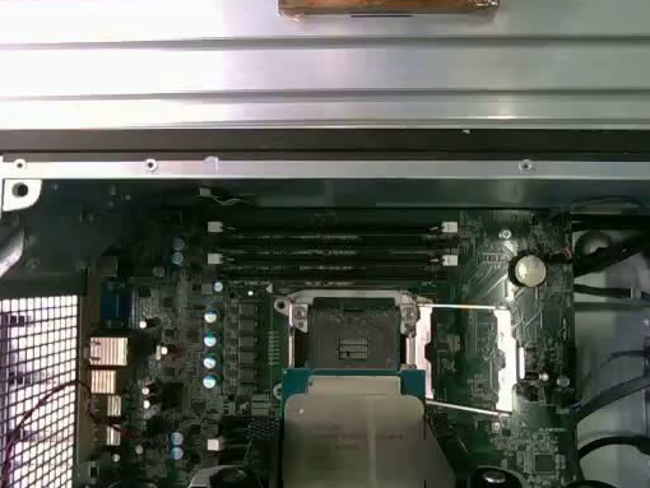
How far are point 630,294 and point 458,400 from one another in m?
0.139

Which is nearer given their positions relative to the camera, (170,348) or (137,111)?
(170,348)

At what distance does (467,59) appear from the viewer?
14.19 inches

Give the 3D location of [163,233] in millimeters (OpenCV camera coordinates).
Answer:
(-107, -7, 334)

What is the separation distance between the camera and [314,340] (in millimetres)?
326

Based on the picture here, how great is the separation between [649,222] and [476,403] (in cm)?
17.1

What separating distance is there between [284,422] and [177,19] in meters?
0.317

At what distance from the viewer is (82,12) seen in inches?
14.23

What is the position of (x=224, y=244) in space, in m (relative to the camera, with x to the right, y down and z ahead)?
(-0.065, 0.000, 0.329)

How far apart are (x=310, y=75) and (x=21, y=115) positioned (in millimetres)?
210

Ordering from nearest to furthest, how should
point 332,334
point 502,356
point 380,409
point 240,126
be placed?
point 380,409 → point 502,356 → point 332,334 → point 240,126

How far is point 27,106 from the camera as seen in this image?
1.178ft

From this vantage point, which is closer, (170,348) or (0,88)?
(170,348)

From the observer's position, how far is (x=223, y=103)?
36.0cm

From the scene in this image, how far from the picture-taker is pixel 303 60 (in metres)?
0.362

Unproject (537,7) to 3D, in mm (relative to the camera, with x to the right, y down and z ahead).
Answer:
(153, -171, 362)

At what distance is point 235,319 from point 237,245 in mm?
48

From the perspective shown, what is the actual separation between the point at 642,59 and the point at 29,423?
448 millimetres

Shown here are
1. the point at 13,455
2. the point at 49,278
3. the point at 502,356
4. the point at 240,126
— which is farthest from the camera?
the point at 240,126

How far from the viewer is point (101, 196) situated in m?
0.260

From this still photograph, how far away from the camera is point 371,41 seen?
1.189ft

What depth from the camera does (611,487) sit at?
0.107 m

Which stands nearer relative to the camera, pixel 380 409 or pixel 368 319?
pixel 380 409
